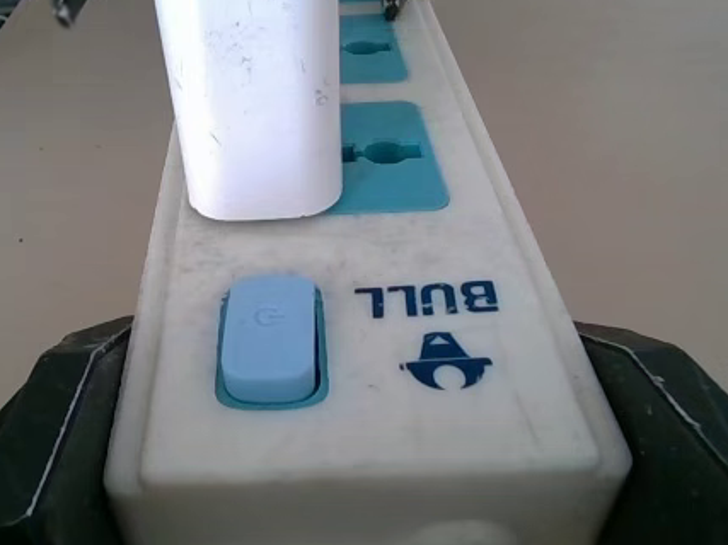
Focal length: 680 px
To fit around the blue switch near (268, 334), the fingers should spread 1 centimeter.
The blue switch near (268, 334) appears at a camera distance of 8 centimeters.
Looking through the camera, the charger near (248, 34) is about 8 centimeters away.
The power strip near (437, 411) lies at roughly 7 centimeters from the camera.
